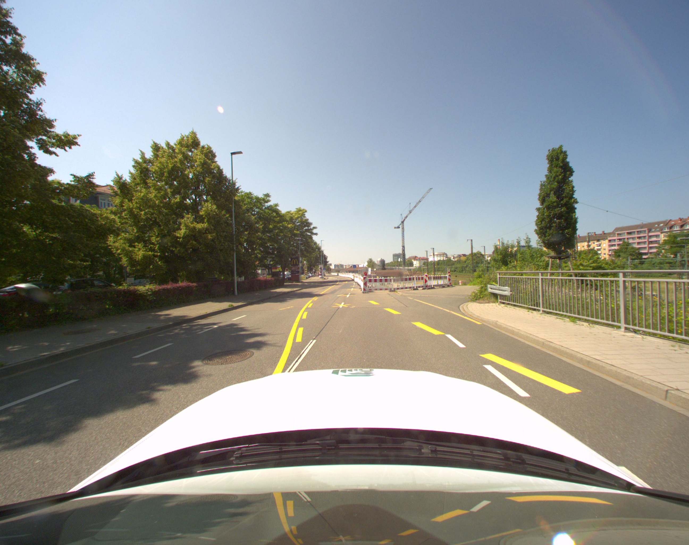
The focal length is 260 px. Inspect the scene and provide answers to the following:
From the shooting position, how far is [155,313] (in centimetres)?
1042

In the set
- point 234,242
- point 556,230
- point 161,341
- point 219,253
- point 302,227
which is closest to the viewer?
point 161,341

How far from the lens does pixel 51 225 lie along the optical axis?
25.5 feet

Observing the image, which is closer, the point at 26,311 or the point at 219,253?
the point at 26,311

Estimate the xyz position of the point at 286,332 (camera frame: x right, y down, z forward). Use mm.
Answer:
(-1618, 1573, 6679)

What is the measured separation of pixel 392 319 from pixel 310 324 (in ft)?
8.31

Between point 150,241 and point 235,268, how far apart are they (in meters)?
5.05

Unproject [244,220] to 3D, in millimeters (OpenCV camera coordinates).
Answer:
(-7922, -3782, 19544)

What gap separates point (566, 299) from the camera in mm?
7778

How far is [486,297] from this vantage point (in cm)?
1142

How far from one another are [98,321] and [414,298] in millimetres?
12976

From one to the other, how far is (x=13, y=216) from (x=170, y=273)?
8955 mm

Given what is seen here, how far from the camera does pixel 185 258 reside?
664 inches

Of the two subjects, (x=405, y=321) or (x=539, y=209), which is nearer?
(x=405, y=321)

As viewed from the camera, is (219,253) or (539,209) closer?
(539,209)

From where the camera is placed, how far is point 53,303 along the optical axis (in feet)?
24.9

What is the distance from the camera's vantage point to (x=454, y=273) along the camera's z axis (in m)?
27.1

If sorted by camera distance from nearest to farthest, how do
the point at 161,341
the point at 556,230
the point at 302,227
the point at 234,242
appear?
the point at 161,341
the point at 556,230
the point at 234,242
the point at 302,227

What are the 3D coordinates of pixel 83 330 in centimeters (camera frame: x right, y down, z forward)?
(-745, 165, 723)

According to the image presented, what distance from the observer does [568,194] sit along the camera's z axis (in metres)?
9.85

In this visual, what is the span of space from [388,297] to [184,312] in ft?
33.7

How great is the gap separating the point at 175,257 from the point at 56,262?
24.6 feet

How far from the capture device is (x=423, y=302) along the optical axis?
12325 mm
